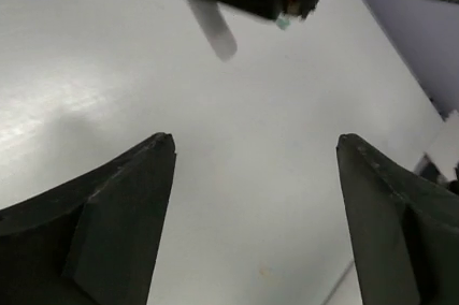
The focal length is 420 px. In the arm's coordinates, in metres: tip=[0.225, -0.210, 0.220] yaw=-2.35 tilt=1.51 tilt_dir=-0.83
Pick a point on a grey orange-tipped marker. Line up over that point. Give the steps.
Grey orange-tipped marker: pixel (206, 13)
Going straight down, the gripper lands at: (67, 258)
Offset right in the image ≈ 0.019 m
Offset up in the image ≈ 0.146 m
Image right, in the arm's axes = (cos(yaw), sin(yaw)) = (cos(-2.35), sin(-2.35)) = (-0.703, -0.711)
Image up, in the arm's axes = (-sin(yaw), cos(yaw)) = (0.711, -0.703)
Move = offset right × image right + offset up × image up = 0.019 × (-0.703, -0.711) + 0.146 × (0.711, -0.703) = (0.090, -0.116) m
Target = tip + move = (0.225, -0.210) + (0.090, -0.116) = (0.315, -0.326) m
Distance to move = √(0.090² + (-0.116)²) = 0.147 m
Lined up before the move (within 0.02 m)? 0.147 ≥ 0.02, so no
